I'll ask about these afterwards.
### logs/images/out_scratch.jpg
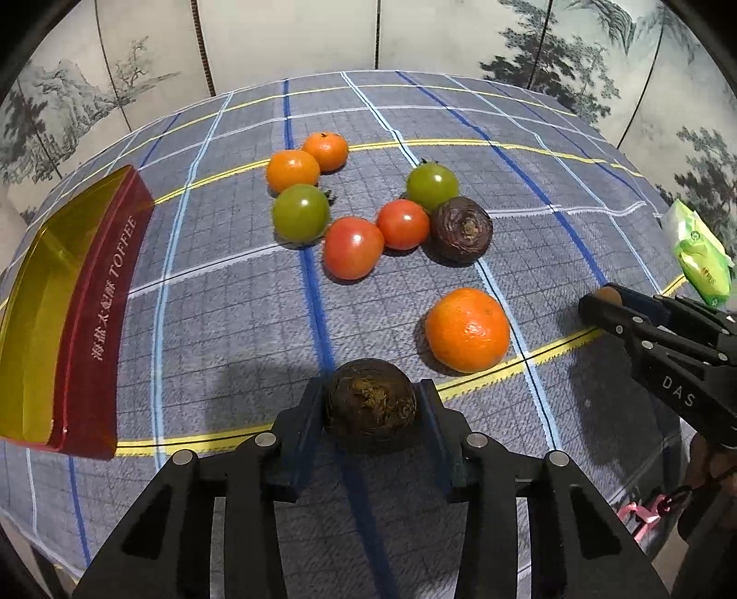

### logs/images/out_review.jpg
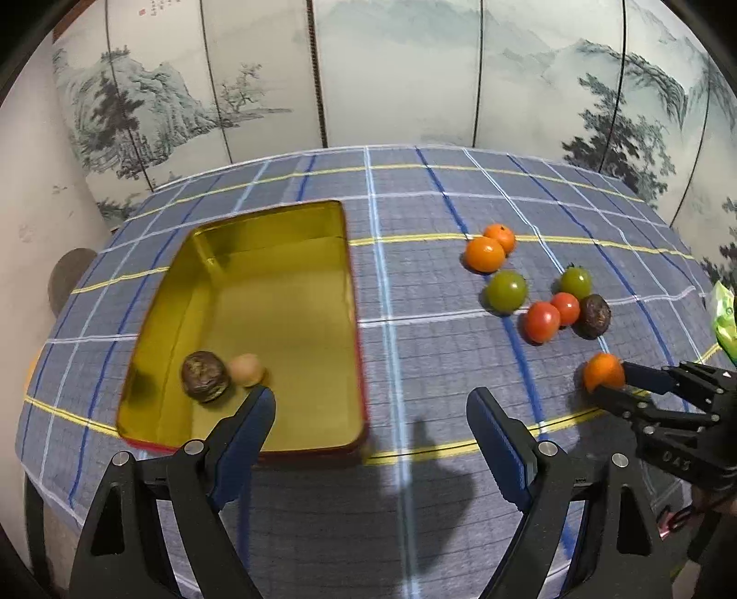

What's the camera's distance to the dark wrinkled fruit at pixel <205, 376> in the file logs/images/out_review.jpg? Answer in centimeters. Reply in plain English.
Looking through the camera, the dark wrinkled fruit at pixel <205, 376> in the file logs/images/out_review.jpg is about 17.7cm away.

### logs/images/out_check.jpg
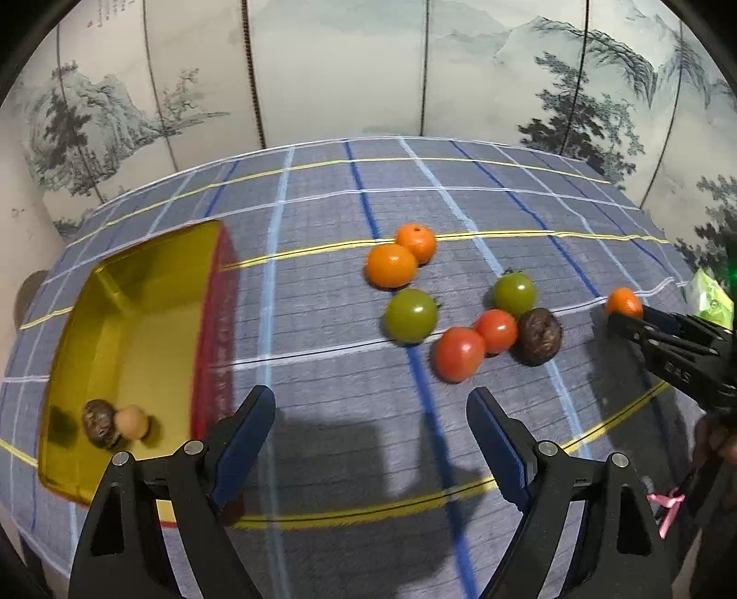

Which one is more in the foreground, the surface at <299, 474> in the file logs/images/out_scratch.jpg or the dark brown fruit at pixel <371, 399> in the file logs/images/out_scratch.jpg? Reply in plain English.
Of the surface at <299, 474> in the file logs/images/out_scratch.jpg and the dark brown fruit at pixel <371, 399> in the file logs/images/out_scratch.jpg, the one in front from the camera's view is the surface at <299, 474> in the file logs/images/out_scratch.jpg.

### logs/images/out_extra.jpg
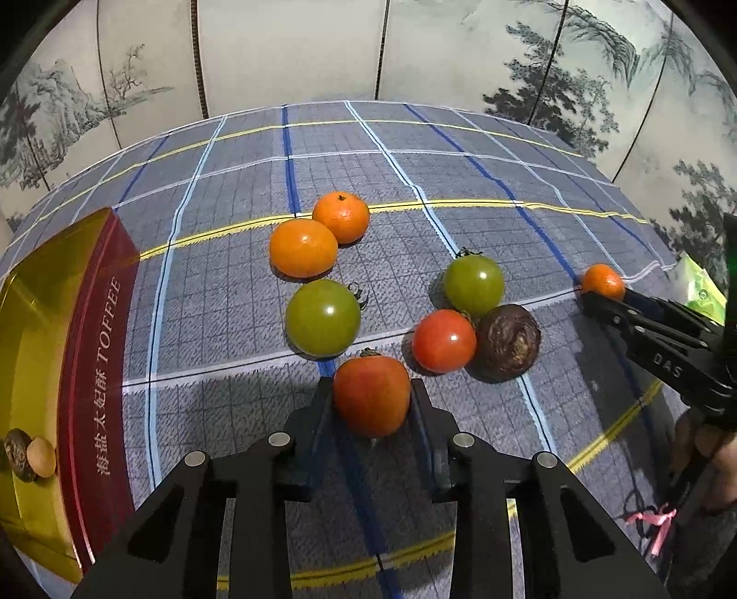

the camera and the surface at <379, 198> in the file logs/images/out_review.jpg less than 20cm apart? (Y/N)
N

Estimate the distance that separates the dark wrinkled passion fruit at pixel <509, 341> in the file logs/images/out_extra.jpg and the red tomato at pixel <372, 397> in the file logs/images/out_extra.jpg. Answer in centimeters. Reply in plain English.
Going straight from the dark wrinkled passion fruit at pixel <509, 341> in the file logs/images/out_extra.jpg to the red tomato at pixel <372, 397> in the file logs/images/out_extra.jpg covers 7.5cm.

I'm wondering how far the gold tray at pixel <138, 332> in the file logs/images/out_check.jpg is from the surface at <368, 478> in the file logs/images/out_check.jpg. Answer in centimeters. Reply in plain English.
Going straight from the surface at <368, 478> in the file logs/images/out_check.jpg to the gold tray at pixel <138, 332> in the file logs/images/out_check.jpg covers 23.3cm.

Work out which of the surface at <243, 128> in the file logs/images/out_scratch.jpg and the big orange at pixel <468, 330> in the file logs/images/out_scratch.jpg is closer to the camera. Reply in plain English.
In the comparison between the surface at <243, 128> in the file logs/images/out_scratch.jpg and the big orange at pixel <468, 330> in the file logs/images/out_scratch.jpg, the closer to the camera is the big orange at pixel <468, 330> in the file logs/images/out_scratch.jpg.

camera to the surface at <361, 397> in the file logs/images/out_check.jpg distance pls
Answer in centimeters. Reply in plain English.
The camera sees the surface at <361, 397> in the file logs/images/out_check.jpg at a depth of 17.1cm.

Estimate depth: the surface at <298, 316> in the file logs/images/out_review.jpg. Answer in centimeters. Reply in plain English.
The surface at <298, 316> in the file logs/images/out_review.jpg appears at a camera distance of 23.8cm.

